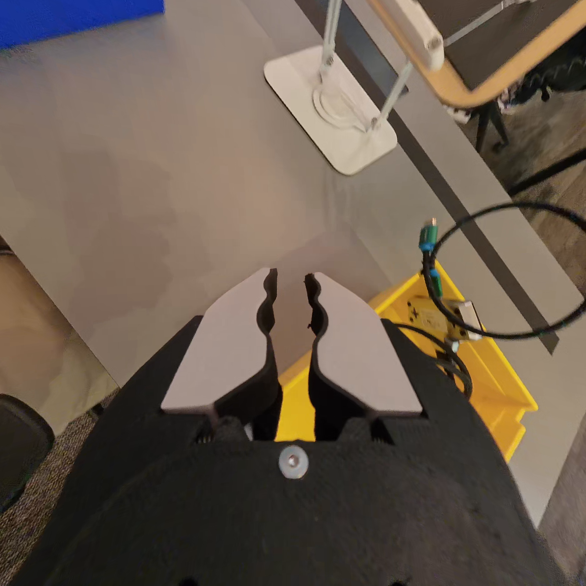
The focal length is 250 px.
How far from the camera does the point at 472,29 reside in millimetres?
248

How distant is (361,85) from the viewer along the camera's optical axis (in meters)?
0.47

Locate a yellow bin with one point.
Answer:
[494, 380]

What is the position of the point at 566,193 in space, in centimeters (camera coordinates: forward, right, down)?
(192.8, 214.8, -78.4)

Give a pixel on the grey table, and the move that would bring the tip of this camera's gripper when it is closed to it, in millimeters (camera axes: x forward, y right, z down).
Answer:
(158, 142), offset (182, -178, -188)

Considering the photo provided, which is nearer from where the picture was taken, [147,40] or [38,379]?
[38,379]

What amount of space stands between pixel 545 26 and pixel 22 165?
55.5cm

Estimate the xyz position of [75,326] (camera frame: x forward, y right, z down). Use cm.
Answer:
(25.9, -22.9, 3.5)

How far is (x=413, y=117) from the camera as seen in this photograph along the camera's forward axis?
19.31 inches

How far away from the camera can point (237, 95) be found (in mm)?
377

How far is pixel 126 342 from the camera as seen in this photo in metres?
0.27

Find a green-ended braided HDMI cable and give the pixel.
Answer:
[428, 236]

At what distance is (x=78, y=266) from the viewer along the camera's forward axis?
26.9 cm

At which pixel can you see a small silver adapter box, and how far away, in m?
(444, 320), 0.275 m

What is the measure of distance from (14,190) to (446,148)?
26.97 inches

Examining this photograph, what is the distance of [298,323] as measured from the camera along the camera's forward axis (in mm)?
332

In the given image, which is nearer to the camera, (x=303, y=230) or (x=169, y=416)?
(x=169, y=416)

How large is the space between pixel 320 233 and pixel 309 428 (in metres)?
0.27

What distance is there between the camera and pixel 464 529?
4.1 cm

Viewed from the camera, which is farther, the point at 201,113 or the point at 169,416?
the point at 201,113

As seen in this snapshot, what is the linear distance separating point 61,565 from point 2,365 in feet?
1.12
